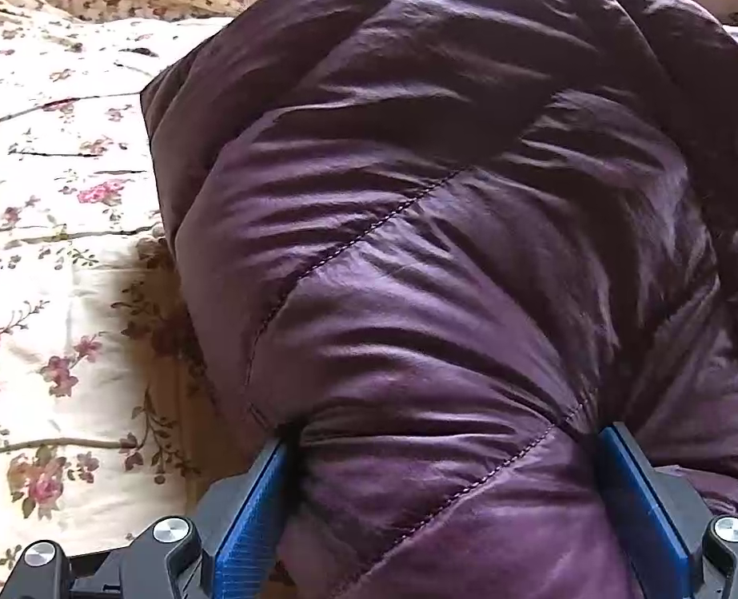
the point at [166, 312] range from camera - 208 mm
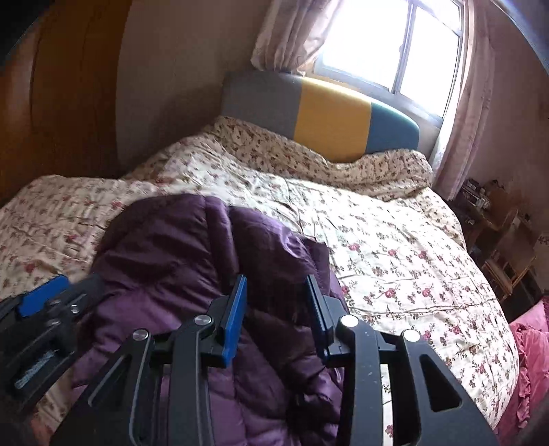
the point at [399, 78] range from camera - 978 mm
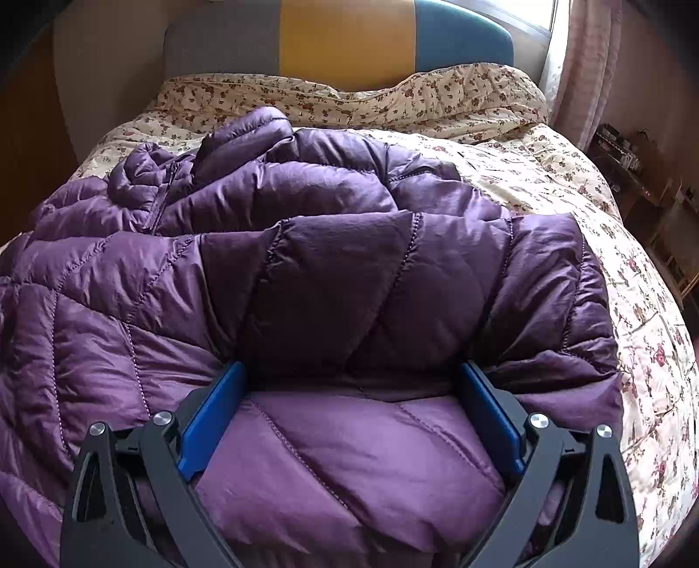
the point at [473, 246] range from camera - 109 mm
